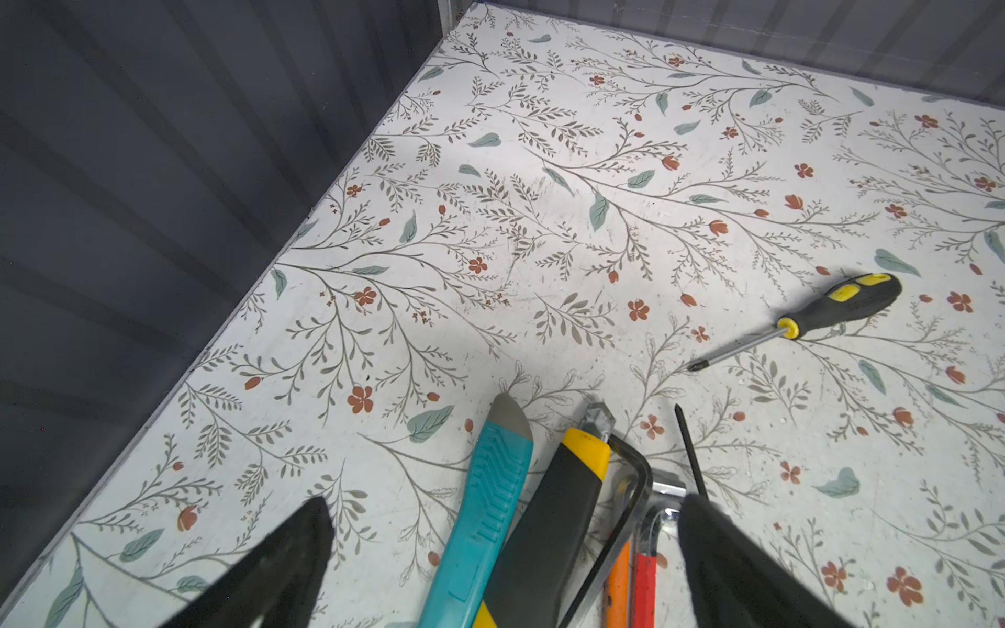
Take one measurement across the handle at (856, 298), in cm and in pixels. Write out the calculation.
Real size ~ 8.5 cm
Edge pixels: (783, 327), (900, 282)
Apparent size = sqrt((900 - 783)**2 + (327 - 282)**2) = 125 px
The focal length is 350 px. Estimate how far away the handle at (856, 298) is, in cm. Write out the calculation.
Depth = focal length * real size / apparent size = 350 * 8.5 / 125 = 23.8 cm
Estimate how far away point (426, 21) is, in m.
0.460
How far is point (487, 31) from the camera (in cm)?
42.0
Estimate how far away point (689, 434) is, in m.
0.215
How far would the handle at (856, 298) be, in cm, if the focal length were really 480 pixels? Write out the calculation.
Depth = focal length * real size / apparent size = 480 * 8.5 / 125 = 32.6 cm
